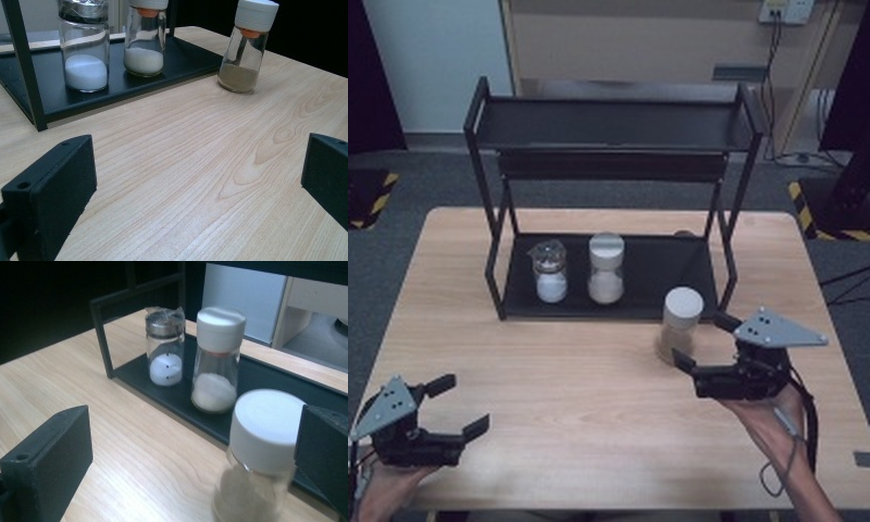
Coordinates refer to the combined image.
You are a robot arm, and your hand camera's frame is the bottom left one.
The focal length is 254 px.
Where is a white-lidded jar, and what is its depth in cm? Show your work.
Position in the image: (217, 359)
Opposite edges: (214, 413), (221, 309)
Size in pixels = √((221 − 214)² + (413 − 309)²) = 104 px
Real size ≈ 13.7 cm
Distance = focal length × real size / size in pixels = 254 × 13.7 / 104 = 33.5 cm
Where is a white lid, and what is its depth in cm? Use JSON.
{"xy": [258, 465], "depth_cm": 18.1}
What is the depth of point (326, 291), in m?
1.39
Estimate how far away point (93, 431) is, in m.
0.36
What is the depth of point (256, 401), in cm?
19.2
